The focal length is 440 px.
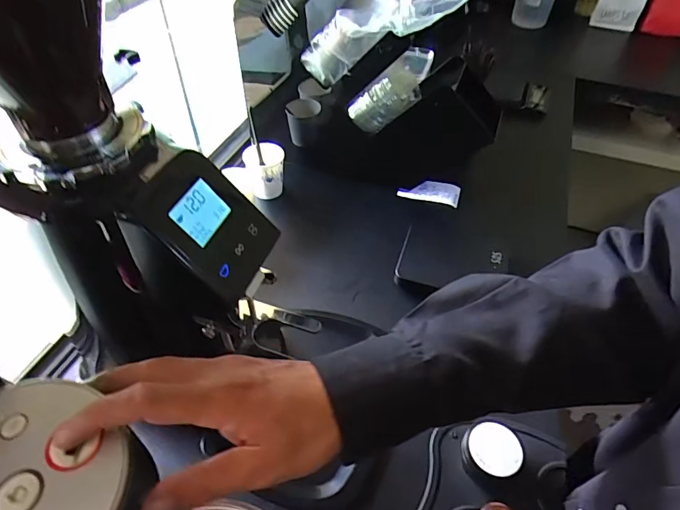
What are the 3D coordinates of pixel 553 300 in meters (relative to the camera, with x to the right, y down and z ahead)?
(0.151, 0.032, 0.315)

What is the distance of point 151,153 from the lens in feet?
1.147

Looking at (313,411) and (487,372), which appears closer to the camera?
(313,411)

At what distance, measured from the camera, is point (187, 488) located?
0.241 m

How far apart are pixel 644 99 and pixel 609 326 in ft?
3.888

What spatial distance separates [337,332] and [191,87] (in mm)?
1438

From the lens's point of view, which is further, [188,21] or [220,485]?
[188,21]

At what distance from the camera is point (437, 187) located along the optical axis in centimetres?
82.2

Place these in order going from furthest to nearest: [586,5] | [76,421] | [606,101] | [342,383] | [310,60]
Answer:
[586,5]
[606,101]
[310,60]
[342,383]
[76,421]

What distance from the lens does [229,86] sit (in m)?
1.613

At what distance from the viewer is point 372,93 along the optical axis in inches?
27.26

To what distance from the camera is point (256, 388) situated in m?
0.254

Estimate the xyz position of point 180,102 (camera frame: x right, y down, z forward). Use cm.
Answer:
(-63.9, -61.4, 178.6)

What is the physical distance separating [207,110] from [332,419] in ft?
5.662

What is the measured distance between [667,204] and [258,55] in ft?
3.044

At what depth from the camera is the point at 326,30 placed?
62.9cm

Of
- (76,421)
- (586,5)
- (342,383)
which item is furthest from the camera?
(586,5)

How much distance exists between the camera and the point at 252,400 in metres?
0.250

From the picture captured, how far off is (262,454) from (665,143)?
161.1 centimetres

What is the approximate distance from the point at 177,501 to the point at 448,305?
0.217m

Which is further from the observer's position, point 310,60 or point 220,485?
point 310,60

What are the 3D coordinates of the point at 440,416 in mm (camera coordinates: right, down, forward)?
(67, 107, 295)

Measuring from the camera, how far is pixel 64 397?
25.2 cm
